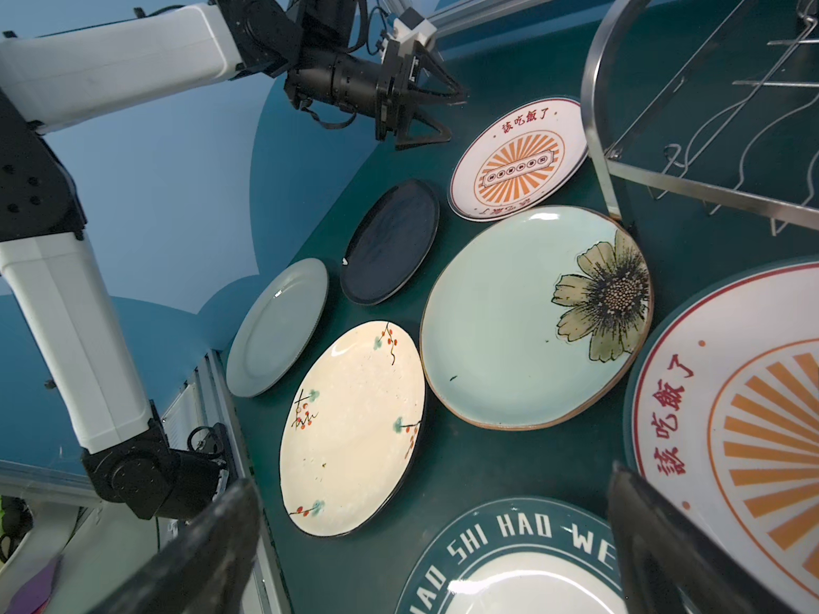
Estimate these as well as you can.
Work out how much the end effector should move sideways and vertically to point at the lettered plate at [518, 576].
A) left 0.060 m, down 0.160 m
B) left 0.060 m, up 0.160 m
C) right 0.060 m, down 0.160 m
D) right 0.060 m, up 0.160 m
C) right 0.060 m, down 0.160 m
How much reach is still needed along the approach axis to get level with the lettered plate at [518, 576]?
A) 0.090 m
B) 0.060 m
B) 0.060 m
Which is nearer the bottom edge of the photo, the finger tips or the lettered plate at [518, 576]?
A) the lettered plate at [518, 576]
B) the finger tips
A) the lettered plate at [518, 576]
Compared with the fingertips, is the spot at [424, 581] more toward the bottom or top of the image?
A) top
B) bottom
B) bottom
